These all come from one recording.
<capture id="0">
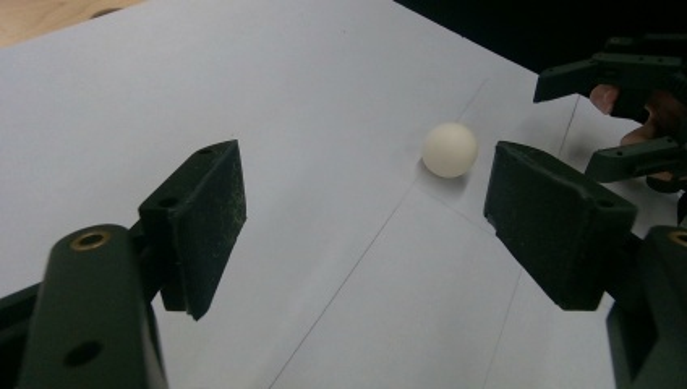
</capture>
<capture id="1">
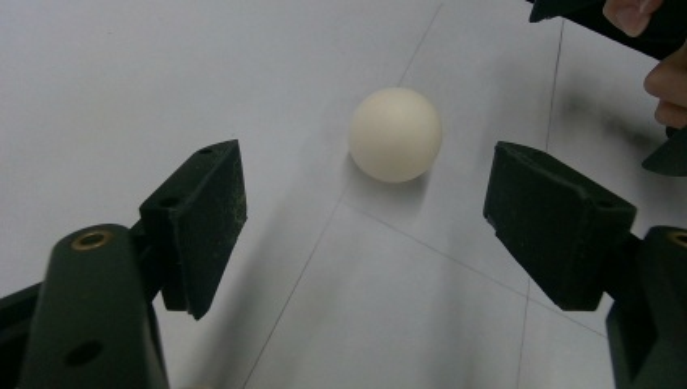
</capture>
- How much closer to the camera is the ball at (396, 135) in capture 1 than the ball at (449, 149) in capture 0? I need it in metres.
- 0.109 meters
